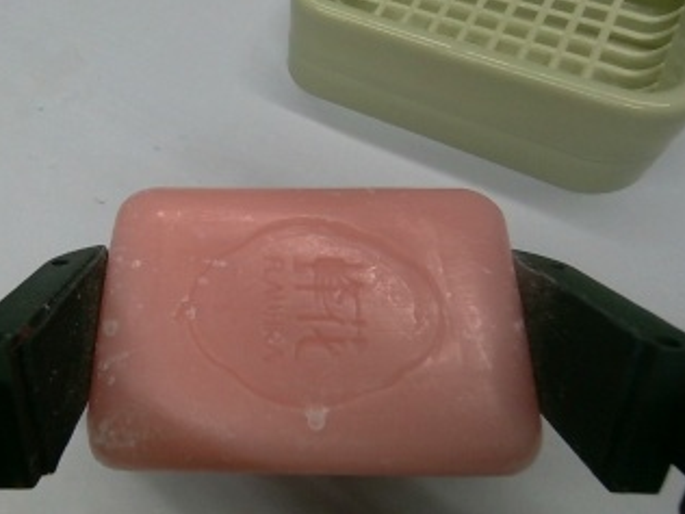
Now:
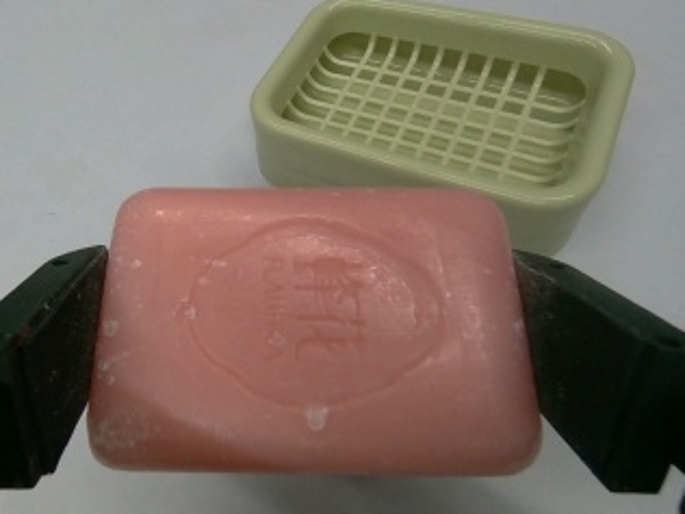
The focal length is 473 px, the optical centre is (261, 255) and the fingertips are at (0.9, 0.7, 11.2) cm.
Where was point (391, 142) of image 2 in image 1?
[461, 28]
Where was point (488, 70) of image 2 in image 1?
out of view
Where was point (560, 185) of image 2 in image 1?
[660, 91]
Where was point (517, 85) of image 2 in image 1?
out of view
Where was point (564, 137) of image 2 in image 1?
[665, 29]
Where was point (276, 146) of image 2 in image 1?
[319, 37]
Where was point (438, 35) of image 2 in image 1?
out of view
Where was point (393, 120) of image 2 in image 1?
[464, 3]
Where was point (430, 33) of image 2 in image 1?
out of view
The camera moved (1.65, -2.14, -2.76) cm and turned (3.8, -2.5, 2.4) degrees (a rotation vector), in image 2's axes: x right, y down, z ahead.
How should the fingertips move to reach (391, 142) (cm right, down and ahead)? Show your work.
Match in image 1: (461, 28)
Lens distortion: small
Corrected for the turn = (461, 28) rotated by (-3.8, 2.5, -2.4) degrees = (470, 53)
Disparity in y = 53 - 142 = -89 px
Pixels from centre = 53 - 255 = -202 px
Depth = (focal length · move down - pixels from centre · move ahead) / disparity = (473 · (-2.14) - (-202) · (-2.76)) / (-89) = (-1012.22 - 557.52) / (-89) = -1569.74 / (-89) = 17.6 cm
Right of the camera = (x - centre x) · depth / focal length = (391 - 261) · 17.6 / 473 = 4.8 cm
Down from the camera = (y - centre y) · depth / focal length = (142 - 255) · 17.6 / 473 = -4.2 cm
Offset = (right, down, depth) - fingertips = (4.8, -4.2, 17.6) - (0.9, 0.7, 11.2) = (3.9, -4.9, 6.4) cm
Is that point where the fingertips would close? no
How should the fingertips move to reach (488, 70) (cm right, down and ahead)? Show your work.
Match in image 1: out of view, so can't triangulate
Depth by eye ≈ 18.8 cm
Right of the camera = (x - centre x) · depth / focal length = (488 - 261) · 18.8 / 473 = 9.0 cm
Down from the camera = (y - centre y) · depth / focal length = (70 - 255) · 18.8 / 473 = -7.4 cm
Offset = (right, down, depth) - fingertips = (9.0, -7.4, 18.8) - (0.9, 0.7, 11.2) = (8.1, -8.1, 7.6) cm
Is that point where the fingertips would close? no
